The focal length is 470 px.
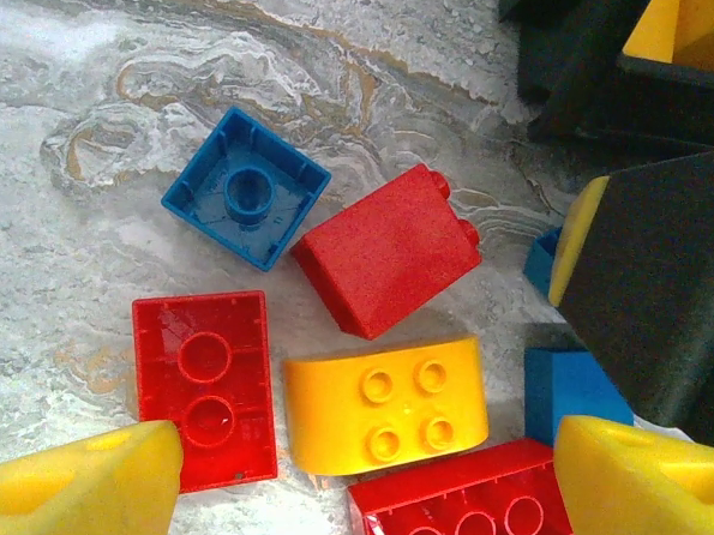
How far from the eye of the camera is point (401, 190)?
12.3 centimetres

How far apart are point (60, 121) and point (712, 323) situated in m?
0.17

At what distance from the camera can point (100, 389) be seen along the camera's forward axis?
0.13 metres

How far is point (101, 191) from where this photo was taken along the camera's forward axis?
135 mm

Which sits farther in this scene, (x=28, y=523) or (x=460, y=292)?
(x=460, y=292)

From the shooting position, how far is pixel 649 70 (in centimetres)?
12.8

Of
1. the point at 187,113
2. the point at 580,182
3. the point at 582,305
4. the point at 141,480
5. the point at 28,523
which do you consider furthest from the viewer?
the point at 580,182

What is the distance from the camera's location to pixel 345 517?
0.14 meters

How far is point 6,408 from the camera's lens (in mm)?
125

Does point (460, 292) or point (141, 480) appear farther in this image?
point (460, 292)

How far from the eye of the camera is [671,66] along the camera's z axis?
13.2 cm

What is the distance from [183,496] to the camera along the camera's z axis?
134mm

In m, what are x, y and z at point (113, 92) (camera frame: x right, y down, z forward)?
(-0.071, -0.051, 0.137)

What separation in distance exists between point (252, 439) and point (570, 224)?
10.0 cm

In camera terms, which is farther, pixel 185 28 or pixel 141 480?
pixel 185 28

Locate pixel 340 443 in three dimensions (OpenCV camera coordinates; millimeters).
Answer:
(-5, 48, 128)

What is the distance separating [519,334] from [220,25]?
14.1cm

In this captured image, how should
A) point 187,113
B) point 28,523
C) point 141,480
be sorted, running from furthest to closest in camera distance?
1. point 187,113
2. point 141,480
3. point 28,523

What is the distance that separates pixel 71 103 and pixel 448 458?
156 mm

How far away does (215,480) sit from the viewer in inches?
4.57

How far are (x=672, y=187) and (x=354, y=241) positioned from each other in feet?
0.23

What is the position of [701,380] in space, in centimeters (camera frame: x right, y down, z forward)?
(6.8, 2.2, 9.2)

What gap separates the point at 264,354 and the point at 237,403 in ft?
0.05
